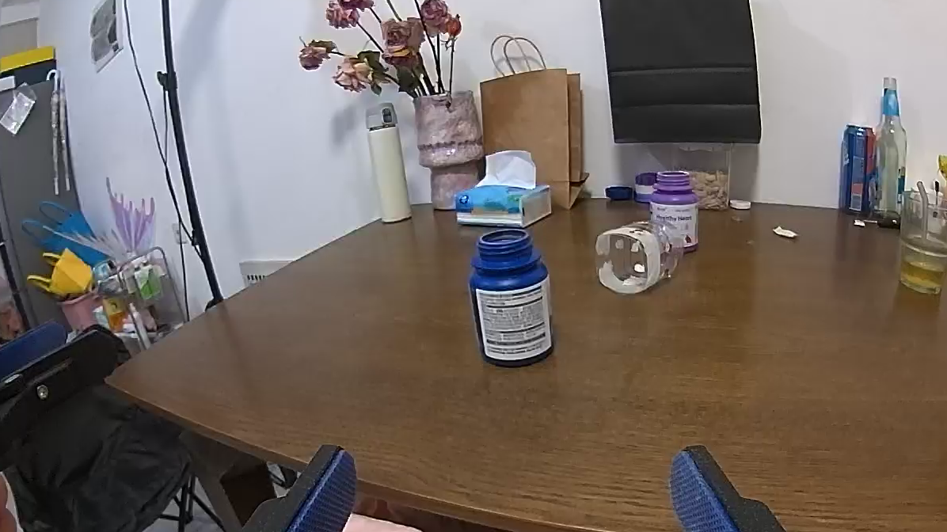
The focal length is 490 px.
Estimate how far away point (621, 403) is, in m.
0.32
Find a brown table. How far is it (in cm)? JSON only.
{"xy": [680, 398], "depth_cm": 31.7}
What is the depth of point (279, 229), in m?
1.29
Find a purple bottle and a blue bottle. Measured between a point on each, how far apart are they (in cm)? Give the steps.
Purple bottle: at (674, 212), depth ≈ 55.7 cm
Blue bottle: at (511, 299), depth ≈ 35.5 cm
Offset across the image ≈ 22.6 cm
Depth offset = 55.7 − 35.5 = 20.2 cm
Total distance = √(offset across the image² + depth offset²) = √(22.6² + 20.2²) = 30.3 cm
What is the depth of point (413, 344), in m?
0.43
